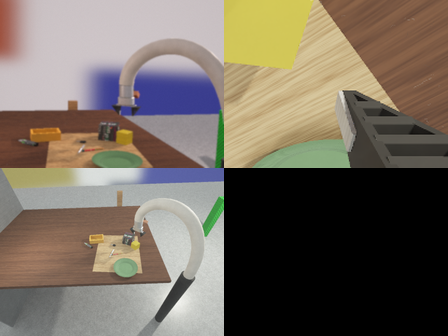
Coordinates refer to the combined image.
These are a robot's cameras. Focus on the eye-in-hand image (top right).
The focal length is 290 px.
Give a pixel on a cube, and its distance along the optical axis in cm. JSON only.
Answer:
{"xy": [261, 13], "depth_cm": 16.0}

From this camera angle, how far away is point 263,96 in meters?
0.278

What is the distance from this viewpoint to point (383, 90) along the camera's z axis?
30.9cm

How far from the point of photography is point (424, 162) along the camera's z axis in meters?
0.084

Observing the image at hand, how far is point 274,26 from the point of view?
16.8cm

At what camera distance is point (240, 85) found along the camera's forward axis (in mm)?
262
